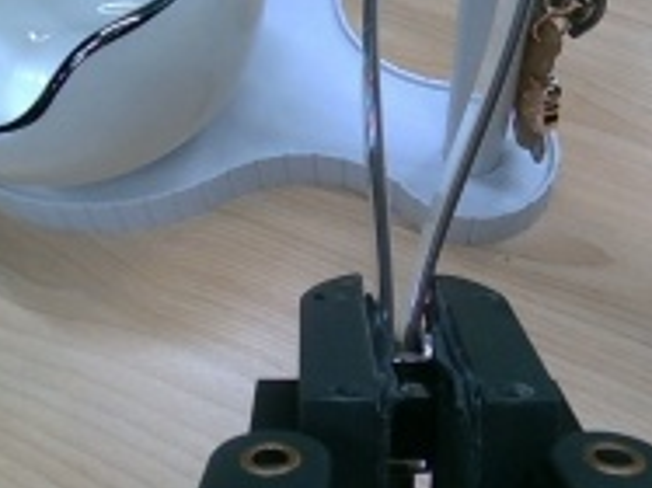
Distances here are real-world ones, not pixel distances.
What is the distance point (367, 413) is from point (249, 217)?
198 mm

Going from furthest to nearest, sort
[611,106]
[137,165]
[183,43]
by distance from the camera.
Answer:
1. [611,106]
2. [137,165]
3. [183,43]

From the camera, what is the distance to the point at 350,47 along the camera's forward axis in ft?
0.96

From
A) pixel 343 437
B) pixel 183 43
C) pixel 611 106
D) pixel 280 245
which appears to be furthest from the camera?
pixel 611 106

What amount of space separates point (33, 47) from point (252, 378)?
15.1cm

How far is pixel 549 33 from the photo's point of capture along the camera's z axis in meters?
0.21

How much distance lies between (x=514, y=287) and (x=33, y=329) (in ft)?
0.53

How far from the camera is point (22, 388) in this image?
243 mm

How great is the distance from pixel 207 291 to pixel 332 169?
0.06 metres

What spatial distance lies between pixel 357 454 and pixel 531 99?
173 mm

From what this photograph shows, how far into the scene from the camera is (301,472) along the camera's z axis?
6.9 centimetres

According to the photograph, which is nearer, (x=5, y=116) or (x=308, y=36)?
(x=5, y=116)

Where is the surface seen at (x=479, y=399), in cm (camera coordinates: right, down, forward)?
(1.6, 1.6, 7.8)

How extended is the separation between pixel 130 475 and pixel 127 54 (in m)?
0.12

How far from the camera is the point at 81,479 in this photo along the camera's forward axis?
0.23 meters

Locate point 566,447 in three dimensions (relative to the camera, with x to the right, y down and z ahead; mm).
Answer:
(24, 20, 73)

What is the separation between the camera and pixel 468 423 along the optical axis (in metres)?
0.08

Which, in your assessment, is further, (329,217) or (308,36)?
(308,36)

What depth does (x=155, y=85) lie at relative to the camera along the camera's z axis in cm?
21.2

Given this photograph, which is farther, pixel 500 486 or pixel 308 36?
pixel 308 36

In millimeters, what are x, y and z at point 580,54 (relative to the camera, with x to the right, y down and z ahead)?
(99, -74, 300)

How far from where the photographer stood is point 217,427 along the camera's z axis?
0.23 metres

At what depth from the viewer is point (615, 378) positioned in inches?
9.03
